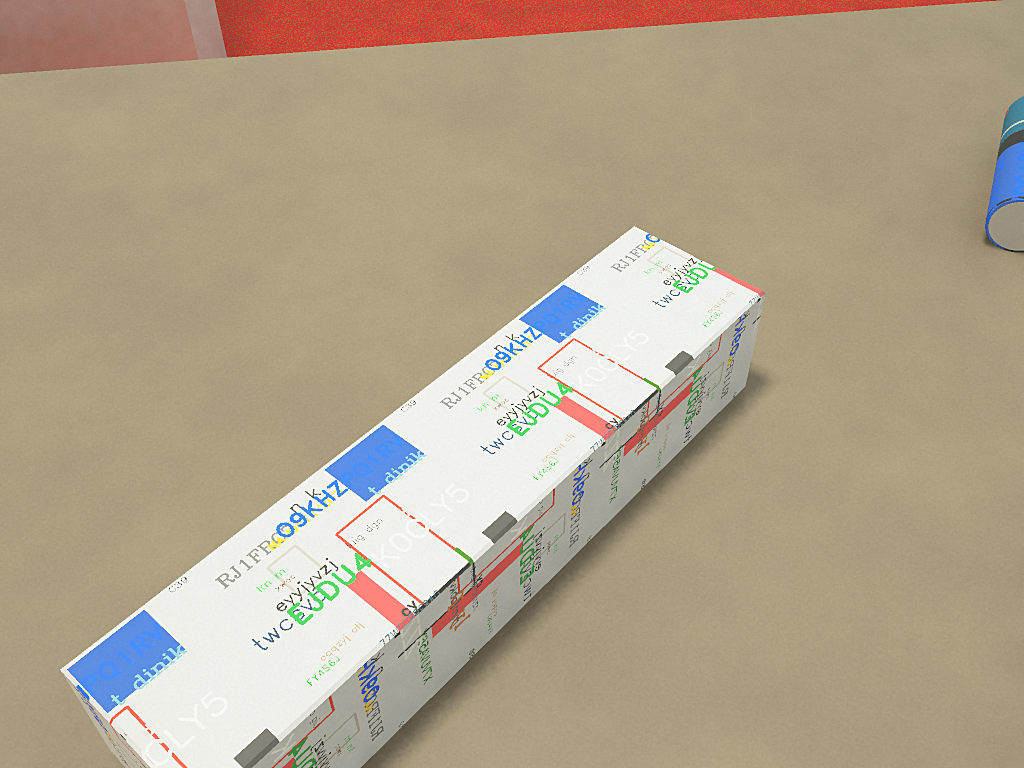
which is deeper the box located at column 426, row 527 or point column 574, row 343 point column 574, row 343
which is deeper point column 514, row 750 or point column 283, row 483 point column 283, row 483
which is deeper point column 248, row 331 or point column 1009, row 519 point column 248, row 331
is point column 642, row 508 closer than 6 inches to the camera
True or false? false
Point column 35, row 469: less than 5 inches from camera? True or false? false
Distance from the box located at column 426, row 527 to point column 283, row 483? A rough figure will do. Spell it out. three inches
